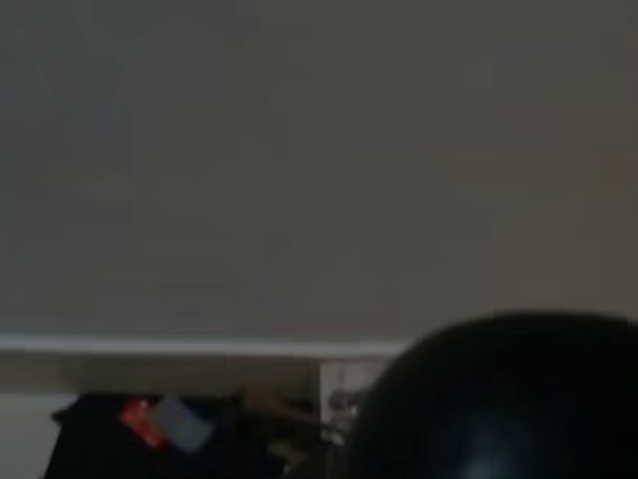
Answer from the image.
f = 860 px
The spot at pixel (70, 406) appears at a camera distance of 90.3 cm.
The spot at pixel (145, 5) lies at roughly 63.2 cm from the camera.
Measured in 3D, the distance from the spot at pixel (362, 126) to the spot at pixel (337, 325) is 23.1 cm.
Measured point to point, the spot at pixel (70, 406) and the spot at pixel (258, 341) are 22.1 cm apart.
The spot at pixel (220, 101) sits 67.7 cm from the camera.
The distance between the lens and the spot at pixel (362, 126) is 67.9 cm.
